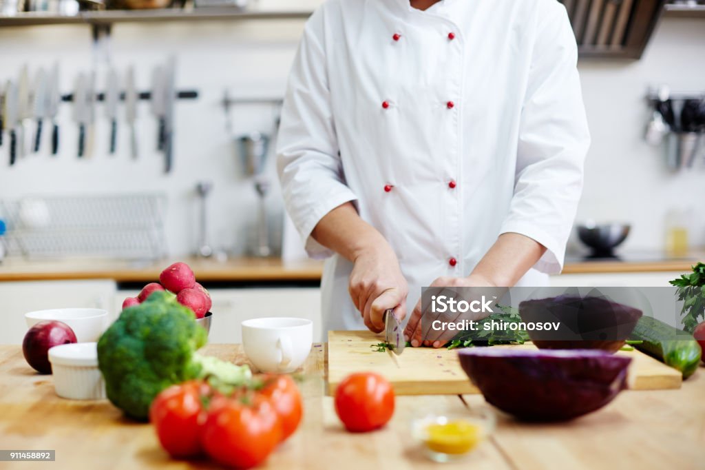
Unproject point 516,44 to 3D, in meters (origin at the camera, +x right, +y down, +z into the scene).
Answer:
(0.33, -0.39, 1.43)

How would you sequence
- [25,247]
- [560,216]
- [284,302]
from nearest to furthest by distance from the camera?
[560,216] → [284,302] → [25,247]

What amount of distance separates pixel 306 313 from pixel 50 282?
87 centimetres

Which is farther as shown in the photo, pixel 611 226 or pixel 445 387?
pixel 611 226

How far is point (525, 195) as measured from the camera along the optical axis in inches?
51.8

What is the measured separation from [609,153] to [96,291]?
2.12 m

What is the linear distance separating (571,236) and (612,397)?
2.27 m

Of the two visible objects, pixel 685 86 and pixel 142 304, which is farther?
pixel 685 86

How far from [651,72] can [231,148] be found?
1807 mm

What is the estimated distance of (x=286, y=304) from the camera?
7.79 feet

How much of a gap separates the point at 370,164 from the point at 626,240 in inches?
75.5

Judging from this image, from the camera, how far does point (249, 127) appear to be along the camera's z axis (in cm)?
295

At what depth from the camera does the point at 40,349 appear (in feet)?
3.29

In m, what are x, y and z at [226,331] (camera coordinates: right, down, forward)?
(-0.43, 0.32, 2.37)

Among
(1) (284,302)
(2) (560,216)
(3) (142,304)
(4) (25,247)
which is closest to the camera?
(3) (142,304)

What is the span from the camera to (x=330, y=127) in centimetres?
150

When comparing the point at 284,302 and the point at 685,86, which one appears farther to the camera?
the point at 685,86

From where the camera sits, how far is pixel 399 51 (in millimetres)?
1455

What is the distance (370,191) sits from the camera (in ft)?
4.80

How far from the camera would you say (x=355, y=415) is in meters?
0.75

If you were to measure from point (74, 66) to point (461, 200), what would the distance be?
6.99ft

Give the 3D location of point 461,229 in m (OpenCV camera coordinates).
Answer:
(0.22, -0.01, 1.43)

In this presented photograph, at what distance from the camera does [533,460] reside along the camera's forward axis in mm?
679
